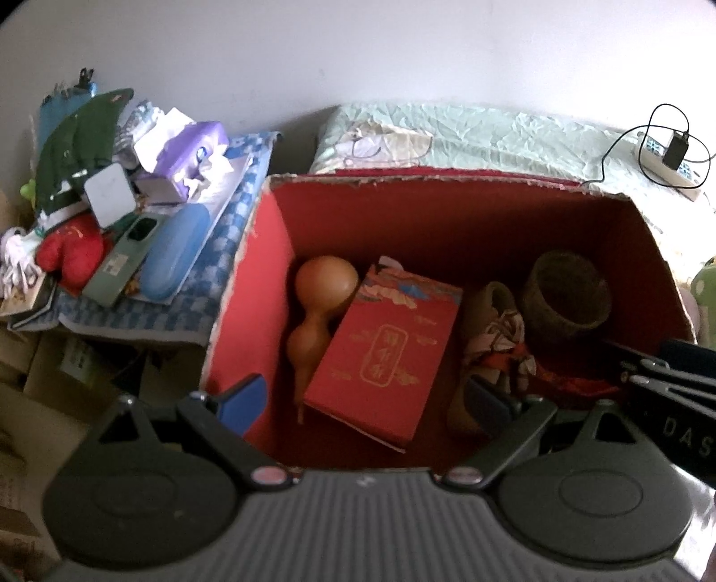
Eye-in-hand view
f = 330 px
[INFO] direct distance the orange gourd at column 320, row 309–the red open box at column 251, row 287: 7 cm
[INFO] closer to viewer the cluttered side table at column 210, row 287 vs the red gift box at column 385, row 354: The red gift box
[INFO] the purple tissue pack at column 190, row 150 or the ribbon at column 497, row 331 nearer camera: The ribbon
[INFO] foreground pick, the orange gourd at column 320, row 309 vs pixel column 127, row 241: The orange gourd at column 320, row 309
[INFO] camera range to the red open box at column 251, row 287: 20 cm
[INFO] the dark woven basket at column 566, row 296 camera distance: 28 cm
[INFO] nearest pick (pixel column 450, row 378, pixel column 511, row 117): Pixel column 450, row 378
[INFO] viewer distance to pixel column 297, row 312: 29 cm
